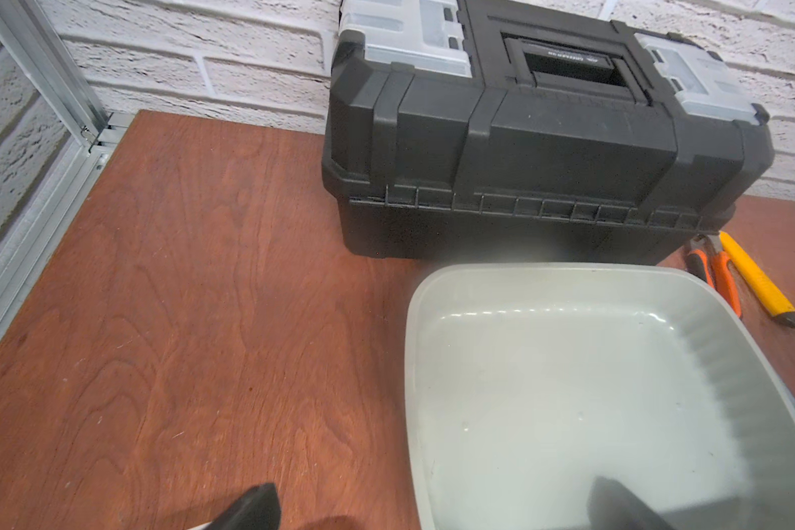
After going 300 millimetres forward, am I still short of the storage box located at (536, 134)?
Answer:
nope
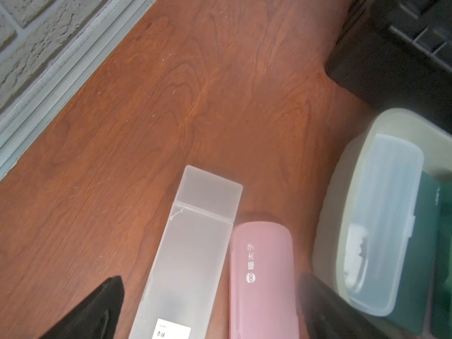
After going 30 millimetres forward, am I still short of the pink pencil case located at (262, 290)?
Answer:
yep
